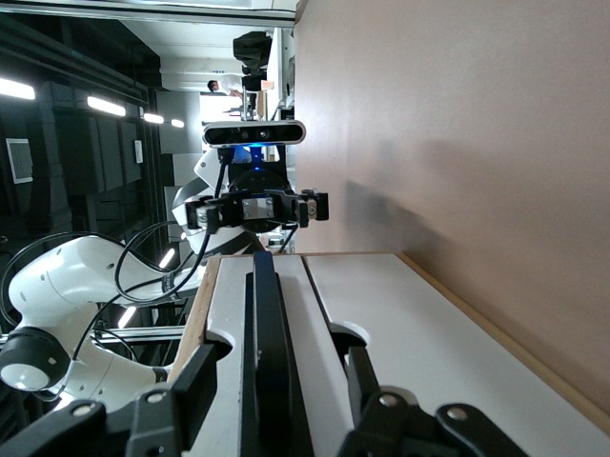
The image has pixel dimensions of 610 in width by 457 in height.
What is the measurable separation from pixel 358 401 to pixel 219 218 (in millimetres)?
267

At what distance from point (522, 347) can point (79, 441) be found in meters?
0.223

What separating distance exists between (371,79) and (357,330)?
0.375 m

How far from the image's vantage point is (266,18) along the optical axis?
1.210 metres

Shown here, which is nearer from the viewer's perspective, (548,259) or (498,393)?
(498,393)

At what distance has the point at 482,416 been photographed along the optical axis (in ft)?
0.346

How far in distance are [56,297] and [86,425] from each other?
0.529 metres

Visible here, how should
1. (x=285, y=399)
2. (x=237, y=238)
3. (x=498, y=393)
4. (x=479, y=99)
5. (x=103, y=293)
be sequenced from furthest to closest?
(x=103, y=293)
(x=237, y=238)
(x=479, y=99)
(x=498, y=393)
(x=285, y=399)

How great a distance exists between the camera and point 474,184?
0.264 m

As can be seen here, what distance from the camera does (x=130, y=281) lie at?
21.01 inches

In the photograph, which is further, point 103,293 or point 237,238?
point 103,293

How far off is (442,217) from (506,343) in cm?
12.4

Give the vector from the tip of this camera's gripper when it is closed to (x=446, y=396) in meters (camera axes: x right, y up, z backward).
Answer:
(0.075, -0.017, -0.005)

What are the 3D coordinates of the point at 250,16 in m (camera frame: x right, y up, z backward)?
(-0.187, 0.699, -1.197)

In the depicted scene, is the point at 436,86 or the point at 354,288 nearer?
the point at 354,288

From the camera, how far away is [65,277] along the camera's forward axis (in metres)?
0.523

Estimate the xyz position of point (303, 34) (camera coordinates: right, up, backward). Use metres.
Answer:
(-0.011, 0.564, -1.058)

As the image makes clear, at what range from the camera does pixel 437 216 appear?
31.9 cm

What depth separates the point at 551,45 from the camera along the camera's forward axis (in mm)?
191

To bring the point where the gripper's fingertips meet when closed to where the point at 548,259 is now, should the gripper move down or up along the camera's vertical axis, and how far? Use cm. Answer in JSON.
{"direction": "up", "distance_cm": 4.4}

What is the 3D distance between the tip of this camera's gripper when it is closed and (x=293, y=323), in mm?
70

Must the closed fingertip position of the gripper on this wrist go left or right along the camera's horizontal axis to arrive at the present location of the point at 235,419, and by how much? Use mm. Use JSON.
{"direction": "left", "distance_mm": 20}

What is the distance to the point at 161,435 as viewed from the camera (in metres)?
0.091

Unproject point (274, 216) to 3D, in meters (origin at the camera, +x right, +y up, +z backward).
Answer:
(-0.034, 0.014, -0.385)

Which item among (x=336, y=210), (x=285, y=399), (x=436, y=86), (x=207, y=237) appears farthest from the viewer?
(x=336, y=210)

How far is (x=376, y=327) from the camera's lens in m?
0.231

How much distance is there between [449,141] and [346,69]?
0.372 m
